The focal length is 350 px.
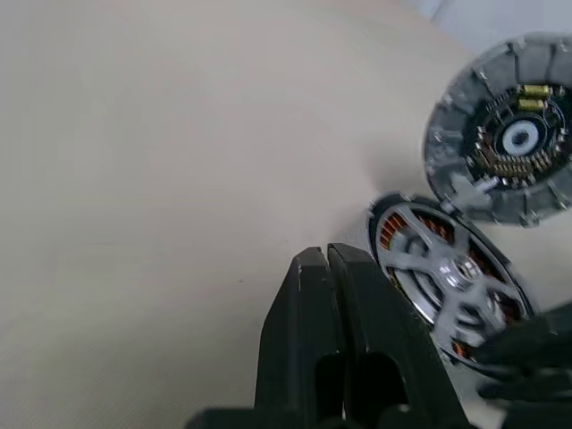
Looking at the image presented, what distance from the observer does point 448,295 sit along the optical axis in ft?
0.490

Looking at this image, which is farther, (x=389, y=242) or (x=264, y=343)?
(x=389, y=242)

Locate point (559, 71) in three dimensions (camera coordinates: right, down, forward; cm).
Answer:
(12.0, -6.4, 15.3)

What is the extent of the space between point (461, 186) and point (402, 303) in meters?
0.131

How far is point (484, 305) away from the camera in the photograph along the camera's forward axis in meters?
0.153

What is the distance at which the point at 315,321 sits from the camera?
66mm

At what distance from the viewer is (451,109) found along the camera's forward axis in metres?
0.171

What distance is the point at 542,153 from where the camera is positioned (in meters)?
0.167

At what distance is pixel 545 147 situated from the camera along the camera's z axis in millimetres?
166

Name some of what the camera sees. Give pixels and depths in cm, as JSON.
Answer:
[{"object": "lid", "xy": [504, 142], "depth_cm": 17.0}]

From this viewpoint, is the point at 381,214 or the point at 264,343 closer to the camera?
the point at 264,343

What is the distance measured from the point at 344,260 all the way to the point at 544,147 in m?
0.144

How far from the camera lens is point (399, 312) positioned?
2.72 inches

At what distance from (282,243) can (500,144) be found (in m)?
0.117

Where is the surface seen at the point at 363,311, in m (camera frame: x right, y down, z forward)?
(0.015, 0.018, 0.067)

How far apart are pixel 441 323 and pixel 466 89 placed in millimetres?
109

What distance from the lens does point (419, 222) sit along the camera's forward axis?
0.557ft
